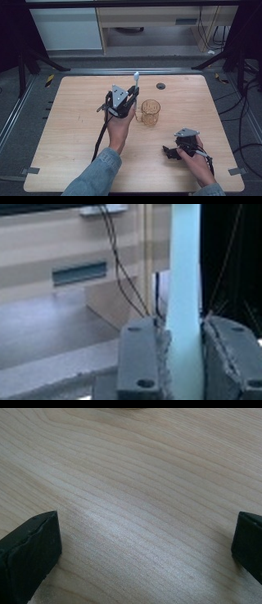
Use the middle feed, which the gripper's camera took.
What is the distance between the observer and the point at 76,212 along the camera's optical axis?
148.0 cm

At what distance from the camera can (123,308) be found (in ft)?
6.030

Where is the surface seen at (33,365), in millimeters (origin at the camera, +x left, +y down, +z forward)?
(385, 250, 1703)

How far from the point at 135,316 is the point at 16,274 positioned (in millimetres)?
518

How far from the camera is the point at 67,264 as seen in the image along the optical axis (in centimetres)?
152.7

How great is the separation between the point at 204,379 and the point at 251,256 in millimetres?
1446

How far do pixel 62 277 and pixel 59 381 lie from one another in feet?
1.251

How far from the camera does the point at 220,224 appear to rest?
1.458 metres

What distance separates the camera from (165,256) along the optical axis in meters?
1.676

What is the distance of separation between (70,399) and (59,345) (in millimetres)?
399

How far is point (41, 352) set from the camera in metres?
1.780

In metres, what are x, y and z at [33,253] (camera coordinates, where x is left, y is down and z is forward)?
(0.324, -0.160, 1.455)

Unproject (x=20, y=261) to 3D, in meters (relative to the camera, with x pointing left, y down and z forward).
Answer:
(0.361, -0.133, 1.444)

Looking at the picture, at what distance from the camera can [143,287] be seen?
167.8cm

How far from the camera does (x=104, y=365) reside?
5.525ft

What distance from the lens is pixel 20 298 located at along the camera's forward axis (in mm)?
1489
